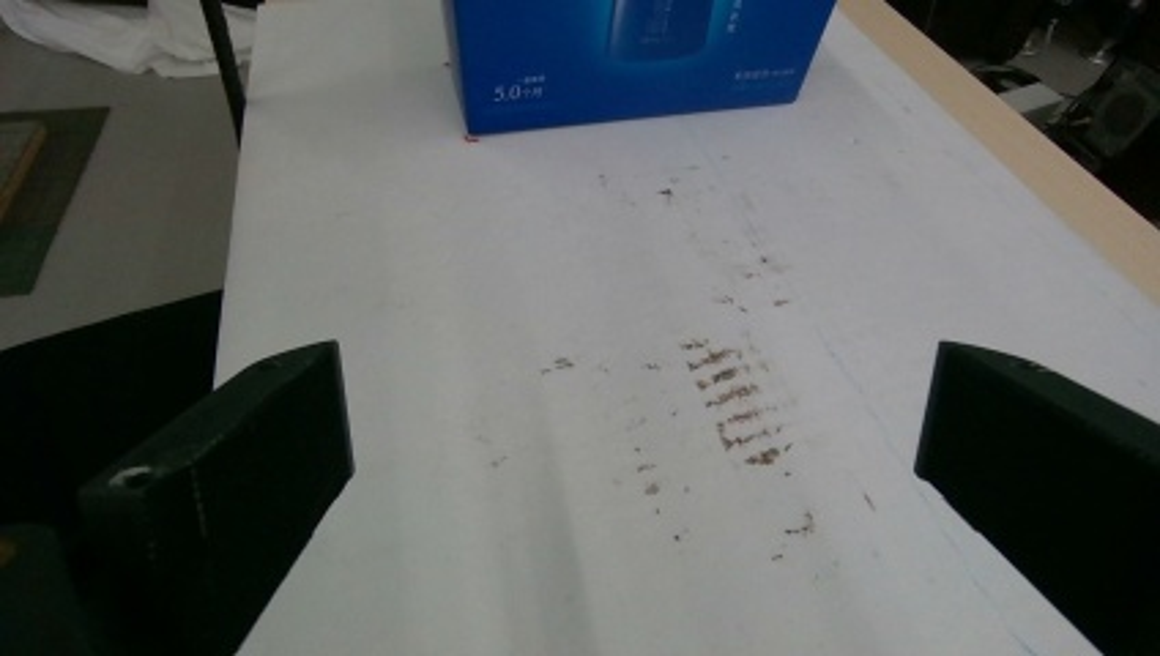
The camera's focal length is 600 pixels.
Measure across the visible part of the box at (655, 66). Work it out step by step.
Physical span ~ 24.6 cm
Edge pixels: (452, 66), (808, 66)
Span in the image = 808 - 452 = 356 px
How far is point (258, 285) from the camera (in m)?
0.31
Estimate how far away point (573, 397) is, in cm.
28.3
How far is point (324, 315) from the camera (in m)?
0.30
